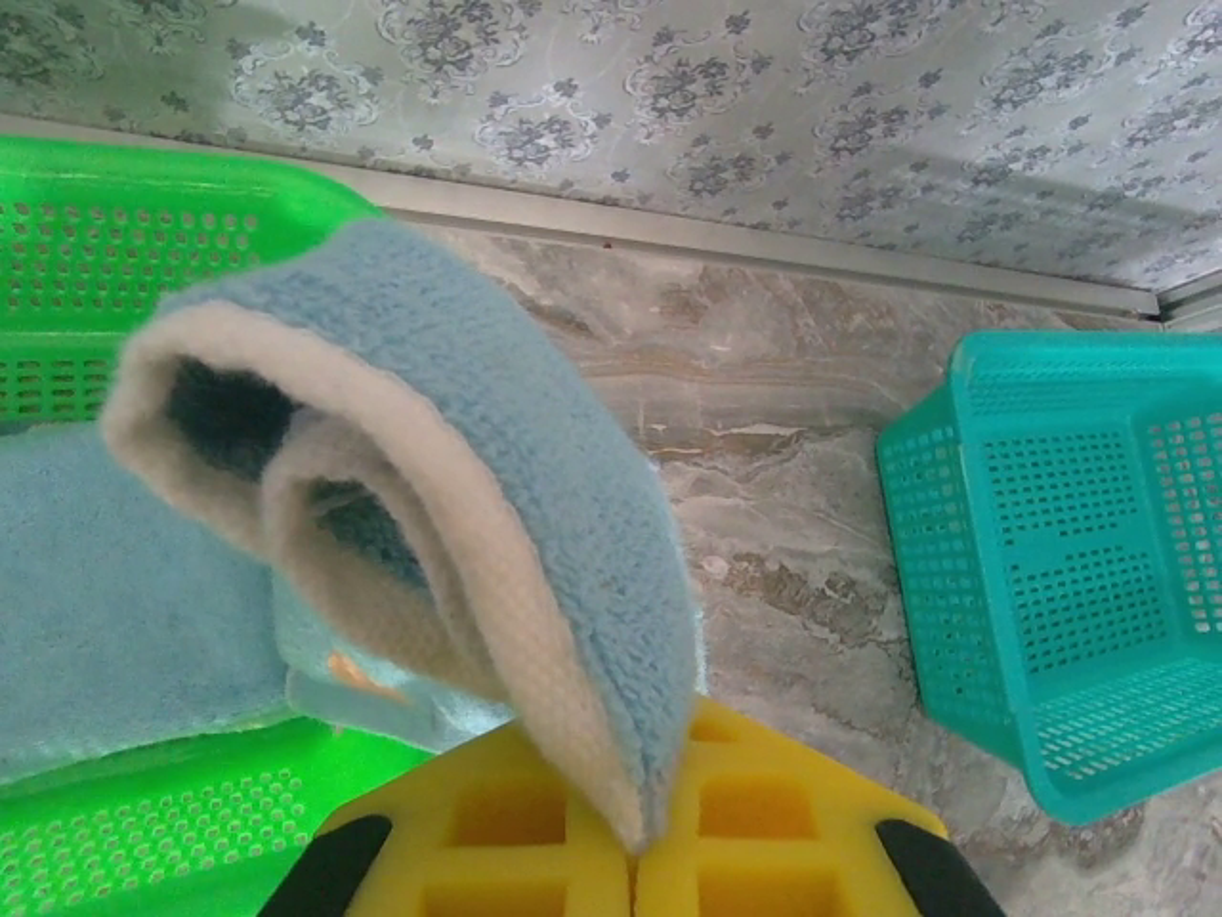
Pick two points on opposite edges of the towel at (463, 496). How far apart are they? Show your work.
Actual size ≈ 3.6 cm
Edges: (352, 642), (568, 360)
Apparent size = √((568 - 352)² + (642 - 360)²) = 355 px
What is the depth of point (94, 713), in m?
0.265
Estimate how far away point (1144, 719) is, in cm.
46.9
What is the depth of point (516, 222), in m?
0.437
